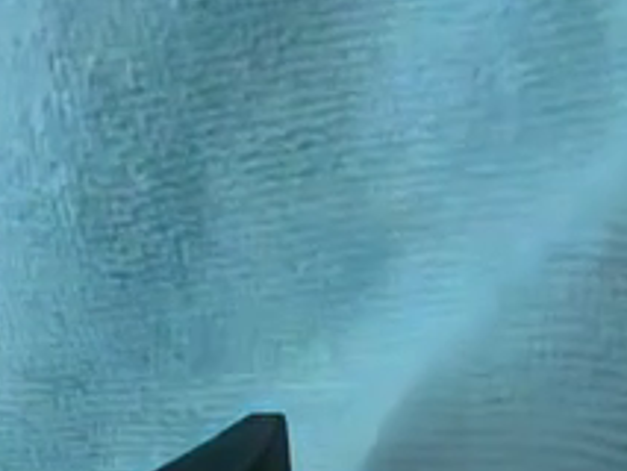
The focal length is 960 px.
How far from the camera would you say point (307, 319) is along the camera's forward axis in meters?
0.145

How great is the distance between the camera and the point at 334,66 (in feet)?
0.449

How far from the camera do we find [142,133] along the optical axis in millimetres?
143

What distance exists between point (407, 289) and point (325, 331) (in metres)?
0.015

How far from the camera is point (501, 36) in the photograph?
13.0cm

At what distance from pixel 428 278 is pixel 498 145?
2.1cm

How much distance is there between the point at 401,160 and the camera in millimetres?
137

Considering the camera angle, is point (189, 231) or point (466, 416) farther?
point (189, 231)

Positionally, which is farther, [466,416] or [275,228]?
[275,228]

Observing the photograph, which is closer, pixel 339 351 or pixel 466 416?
pixel 466 416

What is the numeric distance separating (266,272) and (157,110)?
0.028 meters

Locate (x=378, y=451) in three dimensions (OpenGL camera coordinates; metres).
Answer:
(0.008, -0.027, -0.117)

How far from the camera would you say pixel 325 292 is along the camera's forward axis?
14.3 cm

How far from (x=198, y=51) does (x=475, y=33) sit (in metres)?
0.039

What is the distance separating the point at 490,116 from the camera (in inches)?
5.18

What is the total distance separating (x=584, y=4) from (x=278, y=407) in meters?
0.073

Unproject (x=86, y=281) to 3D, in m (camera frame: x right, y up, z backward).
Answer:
(-0.034, -0.007, -0.152)

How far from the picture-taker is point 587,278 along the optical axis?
11.6 centimetres

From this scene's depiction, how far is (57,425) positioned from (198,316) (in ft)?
0.105

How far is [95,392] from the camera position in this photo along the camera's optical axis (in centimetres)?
15.7

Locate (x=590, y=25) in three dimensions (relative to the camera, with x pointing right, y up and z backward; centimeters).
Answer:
(3.7, 2.8, -12.6)
